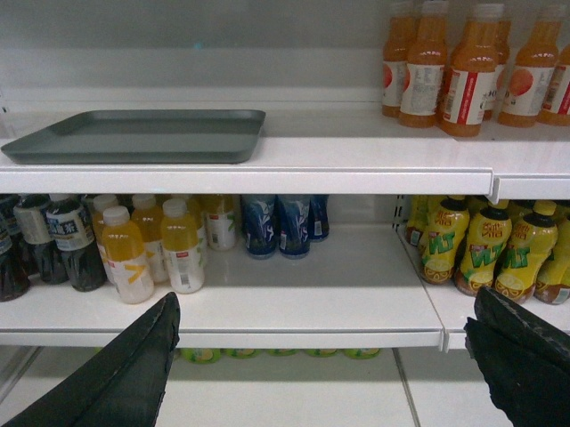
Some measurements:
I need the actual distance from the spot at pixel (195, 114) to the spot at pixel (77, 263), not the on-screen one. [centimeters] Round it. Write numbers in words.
Thirty-seven centimetres.
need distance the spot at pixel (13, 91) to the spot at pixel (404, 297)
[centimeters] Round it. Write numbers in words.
Ninety-four centimetres.
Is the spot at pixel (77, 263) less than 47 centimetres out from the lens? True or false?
False.
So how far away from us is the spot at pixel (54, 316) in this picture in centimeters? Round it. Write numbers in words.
Sixty-six centimetres.
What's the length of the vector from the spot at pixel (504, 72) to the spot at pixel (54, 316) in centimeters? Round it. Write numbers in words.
Ninety-seven centimetres.
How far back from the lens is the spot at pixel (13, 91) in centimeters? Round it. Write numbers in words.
Seventy-seven centimetres.
